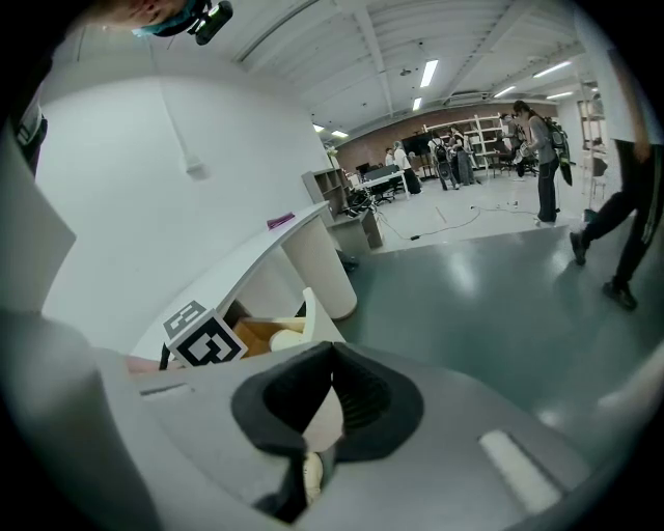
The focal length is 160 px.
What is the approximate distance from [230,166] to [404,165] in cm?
435.8

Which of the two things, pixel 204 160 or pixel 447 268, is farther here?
pixel 447 268

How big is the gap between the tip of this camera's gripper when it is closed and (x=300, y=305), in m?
1.27

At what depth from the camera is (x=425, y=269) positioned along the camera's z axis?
1.18 metres

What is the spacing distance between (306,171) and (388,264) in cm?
135.7

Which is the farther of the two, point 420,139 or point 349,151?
point 349,151

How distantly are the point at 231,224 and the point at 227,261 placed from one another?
0.40m

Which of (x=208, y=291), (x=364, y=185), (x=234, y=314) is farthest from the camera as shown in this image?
(x=364, y=185)

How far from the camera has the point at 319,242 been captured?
86.5 centimetres

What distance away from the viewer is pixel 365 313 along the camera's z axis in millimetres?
1081

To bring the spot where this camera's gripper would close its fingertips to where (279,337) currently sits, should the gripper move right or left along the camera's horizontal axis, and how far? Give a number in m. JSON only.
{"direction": "left", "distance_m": 0.104}

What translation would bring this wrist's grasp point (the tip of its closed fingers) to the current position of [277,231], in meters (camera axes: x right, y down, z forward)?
(-0.231, -0.191, 0.537)

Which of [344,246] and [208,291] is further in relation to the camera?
[344,246]

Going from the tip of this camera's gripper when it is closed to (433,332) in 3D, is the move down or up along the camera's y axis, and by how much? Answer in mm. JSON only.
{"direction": "down", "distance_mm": 332}

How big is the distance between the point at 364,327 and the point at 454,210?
2.84 meters

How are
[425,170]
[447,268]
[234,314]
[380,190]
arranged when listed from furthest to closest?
[425,170]
[380,190]
[447,268]
[234,314]

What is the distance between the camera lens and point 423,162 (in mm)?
4750

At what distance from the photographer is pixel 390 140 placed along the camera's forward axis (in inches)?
180.12

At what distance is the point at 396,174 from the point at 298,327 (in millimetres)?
4421

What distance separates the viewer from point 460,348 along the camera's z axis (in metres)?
0.60

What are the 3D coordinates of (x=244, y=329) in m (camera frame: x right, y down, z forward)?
(-0.265, 0.196, 0.413)

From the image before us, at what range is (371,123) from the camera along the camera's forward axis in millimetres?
4437

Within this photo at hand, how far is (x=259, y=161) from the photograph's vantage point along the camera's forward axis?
107.3 cm

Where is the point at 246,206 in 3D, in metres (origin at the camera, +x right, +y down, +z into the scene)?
(-0.591, -0.390, 0.957)

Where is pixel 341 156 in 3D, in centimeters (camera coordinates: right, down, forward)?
(34.0, -413.6, 530.9)

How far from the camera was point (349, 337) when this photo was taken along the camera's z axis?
0.96 meters

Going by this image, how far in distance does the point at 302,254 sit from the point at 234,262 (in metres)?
0.41
